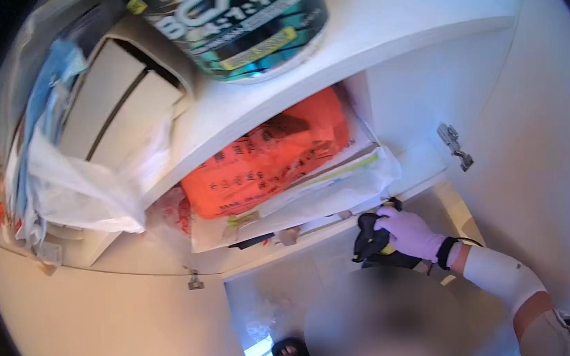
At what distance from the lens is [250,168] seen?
0.318m

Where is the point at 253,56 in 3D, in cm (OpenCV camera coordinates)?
(-1.8, -6.4, 9.7)

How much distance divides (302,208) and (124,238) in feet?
1.459

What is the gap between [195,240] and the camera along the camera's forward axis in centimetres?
47.2

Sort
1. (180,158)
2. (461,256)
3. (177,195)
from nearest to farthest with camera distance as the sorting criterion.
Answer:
(180,158) < (461,256) < (177,195)

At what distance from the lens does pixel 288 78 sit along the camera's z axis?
0.395ft

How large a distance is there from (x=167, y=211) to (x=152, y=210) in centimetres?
4.0

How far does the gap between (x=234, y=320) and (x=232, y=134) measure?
68.1 centimetres

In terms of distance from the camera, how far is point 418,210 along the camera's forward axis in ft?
1.751

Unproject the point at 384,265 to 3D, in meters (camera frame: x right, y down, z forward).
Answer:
(0.273, 0.240, 0.500)

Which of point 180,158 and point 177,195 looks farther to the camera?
point 177,195

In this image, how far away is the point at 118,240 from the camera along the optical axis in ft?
1.286

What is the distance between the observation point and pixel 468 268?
0.797ft

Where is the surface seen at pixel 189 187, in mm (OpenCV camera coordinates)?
(-181, 16, 375)

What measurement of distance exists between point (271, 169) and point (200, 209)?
7.05 inches

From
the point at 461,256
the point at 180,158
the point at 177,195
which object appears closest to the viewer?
the point at 180,158

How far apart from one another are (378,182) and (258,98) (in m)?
0.323

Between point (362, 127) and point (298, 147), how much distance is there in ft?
0.507

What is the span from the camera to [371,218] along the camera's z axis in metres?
0.465

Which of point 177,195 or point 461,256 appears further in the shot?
point 177,195

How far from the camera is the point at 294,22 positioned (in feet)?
0.287

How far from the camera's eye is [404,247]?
1.234ft

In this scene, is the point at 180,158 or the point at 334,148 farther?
the point at 334,148
